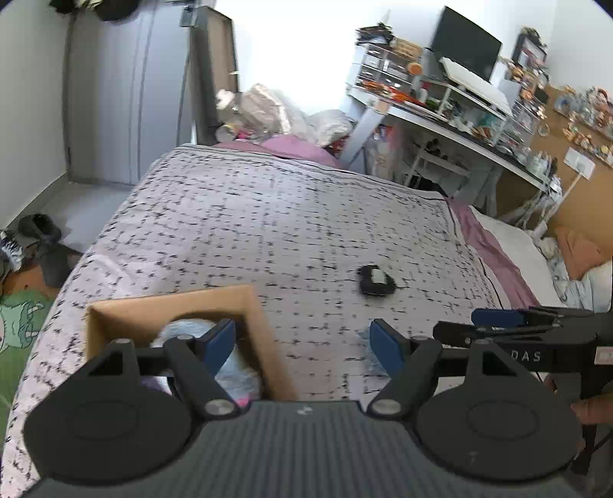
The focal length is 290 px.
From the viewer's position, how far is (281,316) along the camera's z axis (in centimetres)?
35.6

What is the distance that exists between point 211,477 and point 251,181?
1.944 ft

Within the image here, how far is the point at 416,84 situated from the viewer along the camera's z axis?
0.95 meters

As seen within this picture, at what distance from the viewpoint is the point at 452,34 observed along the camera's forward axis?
0.82 metres

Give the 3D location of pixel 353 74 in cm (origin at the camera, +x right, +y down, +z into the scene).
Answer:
(18.7, -68.5, 91.4)

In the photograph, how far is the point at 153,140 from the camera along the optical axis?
113.3cm

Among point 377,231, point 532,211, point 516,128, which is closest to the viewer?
point 377,231

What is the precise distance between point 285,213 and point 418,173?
1.02 meters

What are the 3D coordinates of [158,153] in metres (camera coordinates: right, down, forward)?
(-0.695, -0.485, 1.175)

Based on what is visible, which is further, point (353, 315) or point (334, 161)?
point (334, 161)

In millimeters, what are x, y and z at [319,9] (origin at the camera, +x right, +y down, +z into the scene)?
(64, -973, 818)

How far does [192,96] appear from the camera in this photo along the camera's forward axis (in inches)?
27.53

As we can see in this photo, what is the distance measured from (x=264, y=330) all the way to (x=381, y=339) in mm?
120

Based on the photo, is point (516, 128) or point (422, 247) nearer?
point (422, 247)

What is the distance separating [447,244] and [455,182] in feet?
2.38

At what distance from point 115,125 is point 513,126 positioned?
194.2 cm

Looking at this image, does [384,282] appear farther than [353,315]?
Yes

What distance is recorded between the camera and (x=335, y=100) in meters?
1.08

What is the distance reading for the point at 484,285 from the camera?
52.5cm

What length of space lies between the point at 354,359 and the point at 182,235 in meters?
0.31

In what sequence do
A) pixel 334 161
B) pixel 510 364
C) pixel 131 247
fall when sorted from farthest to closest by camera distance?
pixel 334 161
pixel 131 247
pixel 510 364

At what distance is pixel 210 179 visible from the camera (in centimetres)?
55.4

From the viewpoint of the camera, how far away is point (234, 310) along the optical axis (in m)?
0.26
